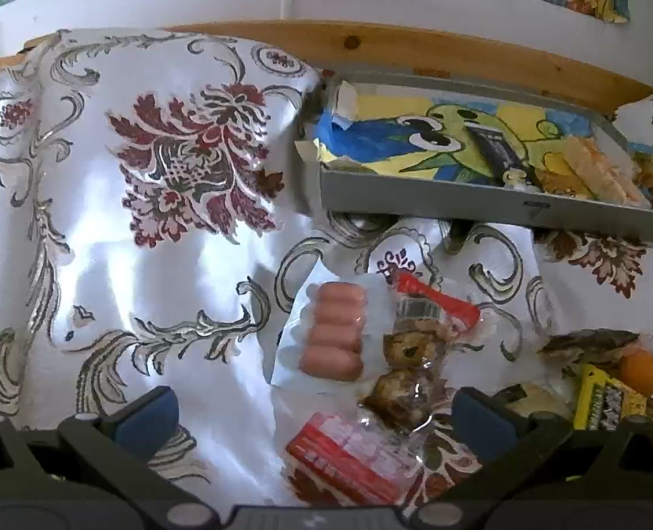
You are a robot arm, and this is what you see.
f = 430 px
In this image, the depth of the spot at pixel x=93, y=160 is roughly 26 centimetres.
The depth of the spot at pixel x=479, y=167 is 39 centimetres.
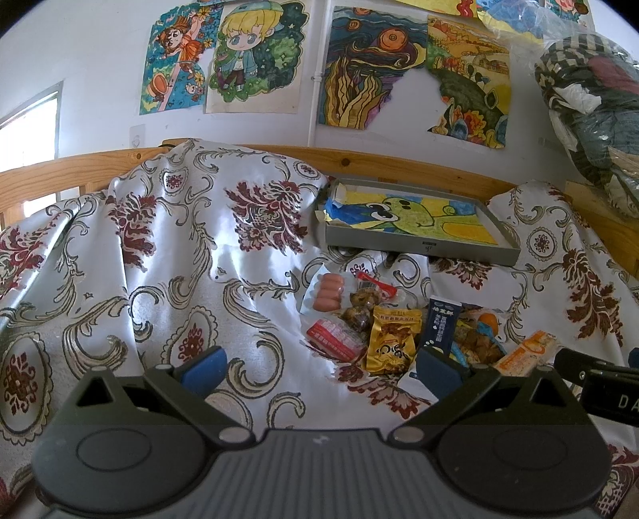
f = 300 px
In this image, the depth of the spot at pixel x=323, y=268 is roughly 43 centimetres.
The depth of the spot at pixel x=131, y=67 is 62 centimetres.
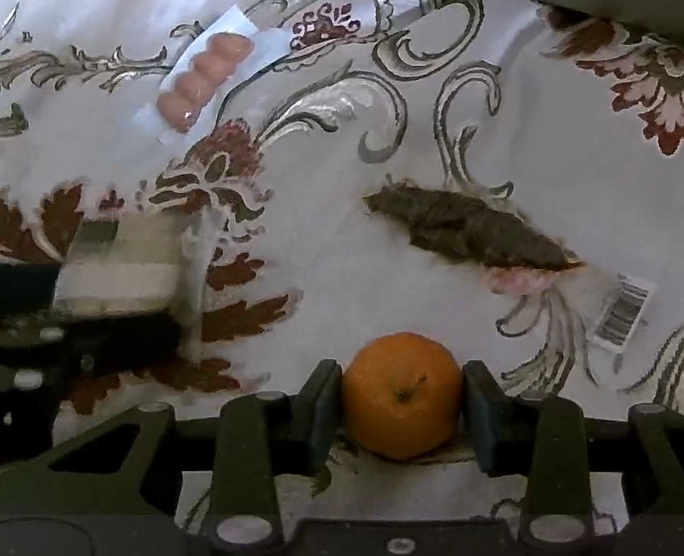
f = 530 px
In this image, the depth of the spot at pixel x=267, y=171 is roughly 25 centimetres.
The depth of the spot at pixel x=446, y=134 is 22 centimetres.
